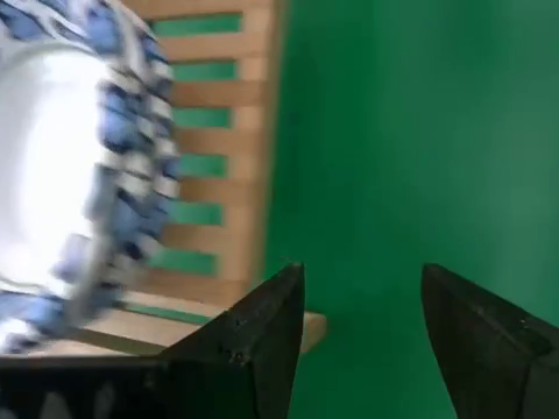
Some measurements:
Current distance from fingertips to the light blue bowl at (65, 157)?
1) 0.32 m 2) 0.21 m 3) 0.14 m
2
